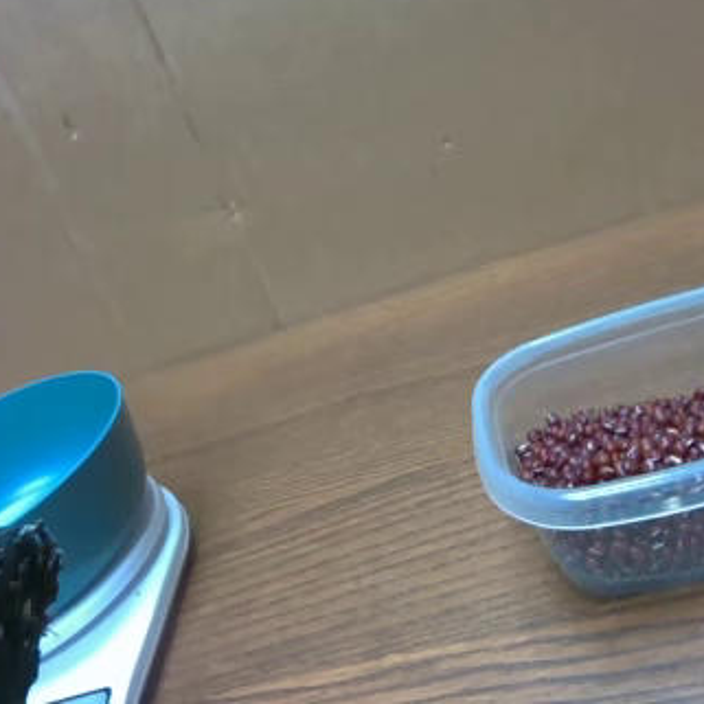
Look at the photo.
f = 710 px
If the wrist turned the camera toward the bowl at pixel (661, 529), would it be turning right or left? right
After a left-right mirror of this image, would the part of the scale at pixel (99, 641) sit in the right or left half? right
